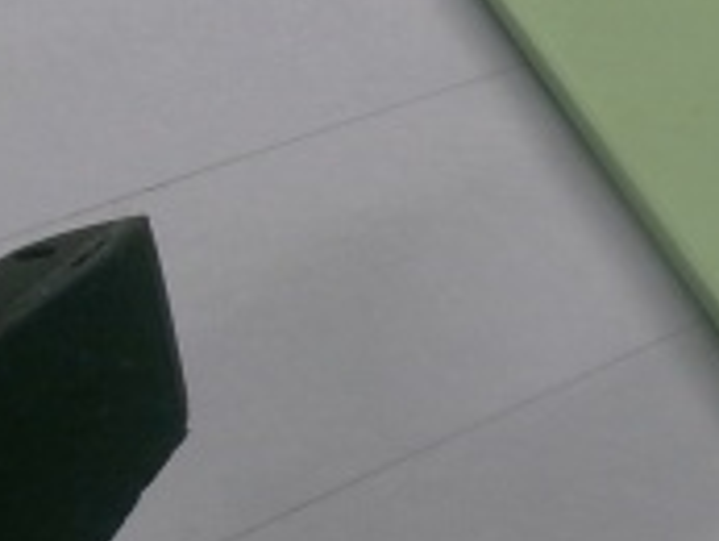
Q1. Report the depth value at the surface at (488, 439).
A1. roughly 19.8 centimetres

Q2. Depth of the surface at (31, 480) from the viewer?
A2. roughly 7.3 centimetres

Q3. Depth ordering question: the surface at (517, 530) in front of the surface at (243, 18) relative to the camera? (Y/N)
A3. Y

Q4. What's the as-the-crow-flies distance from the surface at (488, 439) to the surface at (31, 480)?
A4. roughly 13.7 centimetres

